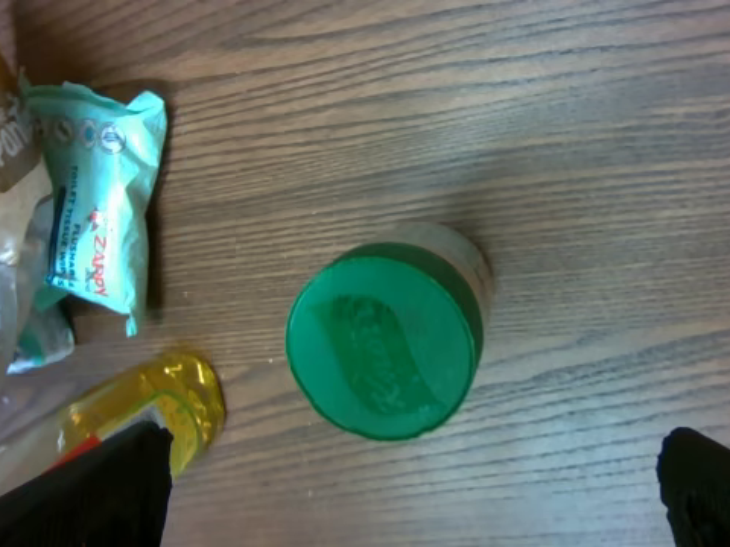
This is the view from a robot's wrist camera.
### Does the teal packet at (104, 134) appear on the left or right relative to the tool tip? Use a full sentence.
The teal packet at (104, 134) is positioned to the gripper's left.

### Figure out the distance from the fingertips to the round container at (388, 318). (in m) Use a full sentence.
Measured from the fingertips, the round container at (388, 318) is 0.067 m away.

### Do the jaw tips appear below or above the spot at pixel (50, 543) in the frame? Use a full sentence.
The jaw tips appear above the spot at pixel (50, 543) in the frame.

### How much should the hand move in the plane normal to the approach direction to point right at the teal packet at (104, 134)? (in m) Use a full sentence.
To line the gripper up with the teal packet at (104, 134) in its own frame, it should move 0.152 m to the left and 0.034 m up.

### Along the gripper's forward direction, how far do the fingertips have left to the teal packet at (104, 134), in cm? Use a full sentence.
The along-axis distance from the fingertips to the teal packet at (104, 134) works out to 16.2 cm.

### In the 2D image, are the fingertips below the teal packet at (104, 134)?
Yes.

